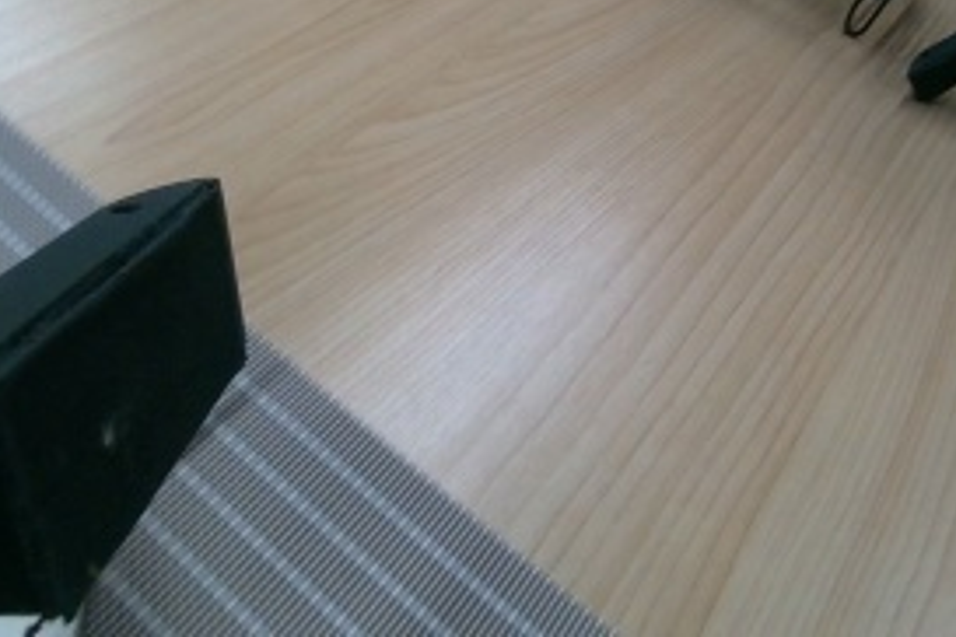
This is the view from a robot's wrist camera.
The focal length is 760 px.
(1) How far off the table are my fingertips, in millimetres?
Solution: The tips are 118 mm up.
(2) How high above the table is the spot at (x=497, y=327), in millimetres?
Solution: Its height is 0 mm.
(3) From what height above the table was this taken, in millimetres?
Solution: It's 203 mm up.
